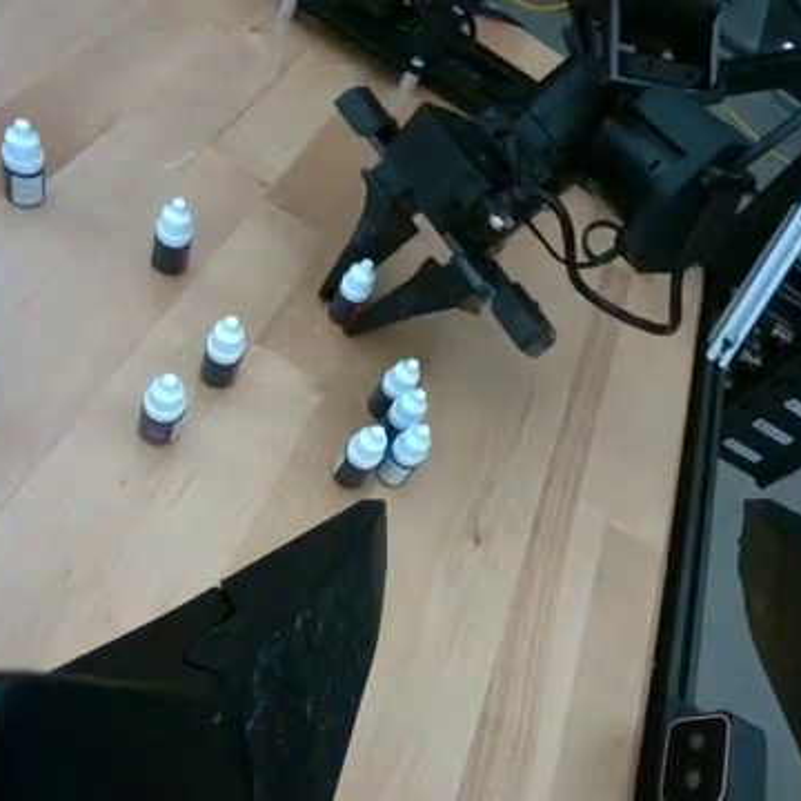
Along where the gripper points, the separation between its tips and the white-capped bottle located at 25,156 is 27.7 centimeters.
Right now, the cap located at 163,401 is 26.0 centimeters from the gripper tips.
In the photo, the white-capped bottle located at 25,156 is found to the left of the gripper.
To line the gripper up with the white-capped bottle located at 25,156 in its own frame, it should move 23.3 centimeters to the left and 5.2 centimeters up.
